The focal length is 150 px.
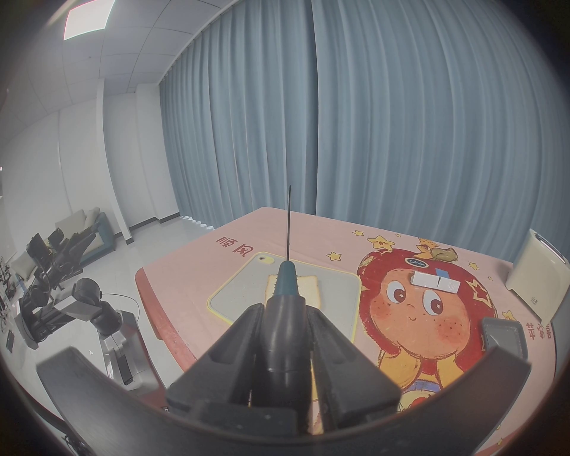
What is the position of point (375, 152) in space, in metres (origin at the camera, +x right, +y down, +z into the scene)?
(0.553, -0.457, 0.796)

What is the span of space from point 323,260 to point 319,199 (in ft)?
2.460

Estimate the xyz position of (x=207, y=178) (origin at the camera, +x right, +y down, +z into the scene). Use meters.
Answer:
(-0.950, -0.606, 1.749)

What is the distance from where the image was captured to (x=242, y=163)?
1371 mm

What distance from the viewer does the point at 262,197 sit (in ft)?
4.705

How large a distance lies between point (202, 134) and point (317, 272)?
196.4 centimetres

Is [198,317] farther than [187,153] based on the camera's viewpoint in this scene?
No

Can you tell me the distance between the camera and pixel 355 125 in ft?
2.492

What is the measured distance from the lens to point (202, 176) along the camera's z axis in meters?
1.810

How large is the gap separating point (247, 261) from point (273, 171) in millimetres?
1019

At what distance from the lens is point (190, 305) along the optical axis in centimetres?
24.9

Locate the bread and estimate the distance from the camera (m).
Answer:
[312, 291], 0.262 m

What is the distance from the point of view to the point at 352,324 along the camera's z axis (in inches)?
8.10

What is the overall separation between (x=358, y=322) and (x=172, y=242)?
252.7 cm

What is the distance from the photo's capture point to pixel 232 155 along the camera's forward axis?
1392 mm

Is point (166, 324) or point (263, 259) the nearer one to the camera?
point (166, 324)

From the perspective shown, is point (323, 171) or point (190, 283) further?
point (323, 171)

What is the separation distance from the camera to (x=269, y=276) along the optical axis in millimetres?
306
